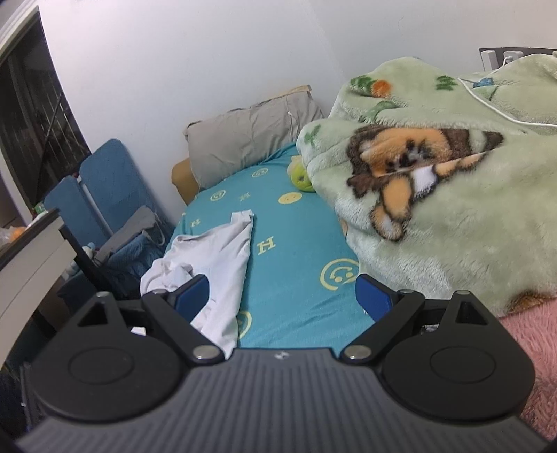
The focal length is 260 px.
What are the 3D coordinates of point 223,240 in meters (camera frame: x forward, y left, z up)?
(0.637, 0.147, -0.066)

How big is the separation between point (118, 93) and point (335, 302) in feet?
5.114

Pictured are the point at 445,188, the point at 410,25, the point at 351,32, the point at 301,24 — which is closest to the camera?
the point at 445,188

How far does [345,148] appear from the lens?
0.334 metres

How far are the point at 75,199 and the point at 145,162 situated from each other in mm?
576

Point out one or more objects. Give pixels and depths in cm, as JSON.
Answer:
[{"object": "green blanket", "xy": [452, 194], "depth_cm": 17.6}]

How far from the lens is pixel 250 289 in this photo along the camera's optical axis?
0.476m

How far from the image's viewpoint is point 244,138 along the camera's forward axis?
1.181m

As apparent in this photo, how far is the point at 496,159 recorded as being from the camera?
151 mm

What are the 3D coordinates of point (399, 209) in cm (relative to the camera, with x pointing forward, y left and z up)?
(22.7, -11.0, 0.5)

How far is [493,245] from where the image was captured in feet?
0.444

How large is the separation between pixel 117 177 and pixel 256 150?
2.870 ft

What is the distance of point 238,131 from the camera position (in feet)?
3.883

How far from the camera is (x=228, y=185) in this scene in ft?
3.765

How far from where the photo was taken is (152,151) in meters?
1.341

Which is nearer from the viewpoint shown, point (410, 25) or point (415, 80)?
point (415, 80)

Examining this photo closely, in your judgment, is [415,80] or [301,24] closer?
[415,80]

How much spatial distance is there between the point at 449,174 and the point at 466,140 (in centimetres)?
6.4
